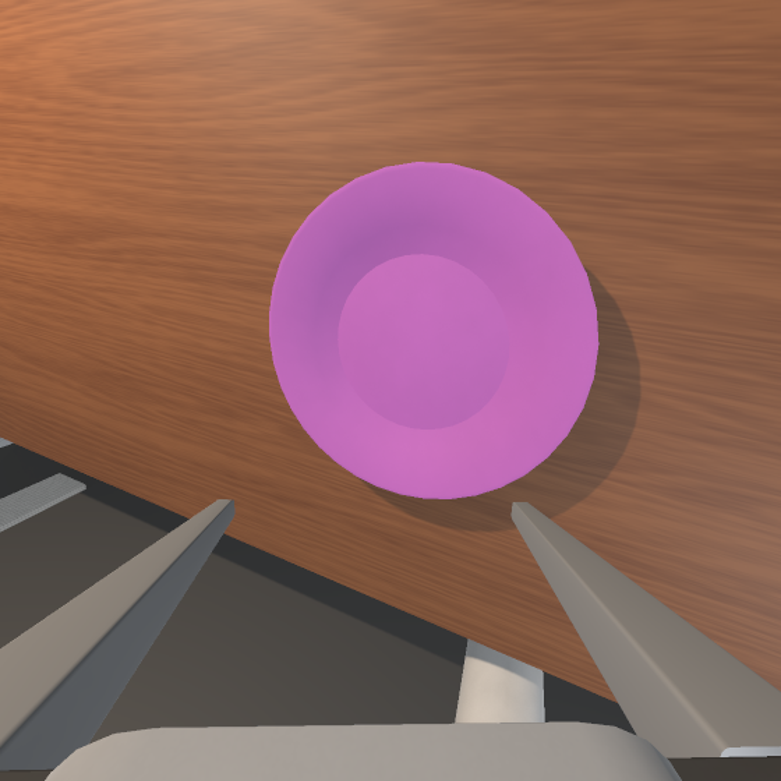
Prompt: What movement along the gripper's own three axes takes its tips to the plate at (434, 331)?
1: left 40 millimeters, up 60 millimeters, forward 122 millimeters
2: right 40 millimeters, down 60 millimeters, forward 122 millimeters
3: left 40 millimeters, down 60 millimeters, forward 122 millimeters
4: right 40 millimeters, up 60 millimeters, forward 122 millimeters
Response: 4

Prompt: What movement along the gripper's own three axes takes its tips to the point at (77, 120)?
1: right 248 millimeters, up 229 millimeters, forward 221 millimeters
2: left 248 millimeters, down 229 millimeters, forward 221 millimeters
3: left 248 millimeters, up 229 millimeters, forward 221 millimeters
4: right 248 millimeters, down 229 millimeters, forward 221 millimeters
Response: 3

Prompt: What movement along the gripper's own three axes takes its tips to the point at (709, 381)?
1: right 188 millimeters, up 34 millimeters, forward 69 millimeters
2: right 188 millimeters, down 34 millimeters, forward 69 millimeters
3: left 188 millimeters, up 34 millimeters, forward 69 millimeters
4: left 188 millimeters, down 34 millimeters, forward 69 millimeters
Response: 1

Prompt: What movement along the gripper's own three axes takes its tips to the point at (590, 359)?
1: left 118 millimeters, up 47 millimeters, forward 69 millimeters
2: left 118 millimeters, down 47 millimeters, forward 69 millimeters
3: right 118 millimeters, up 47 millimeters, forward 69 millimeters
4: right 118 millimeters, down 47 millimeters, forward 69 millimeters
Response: 3

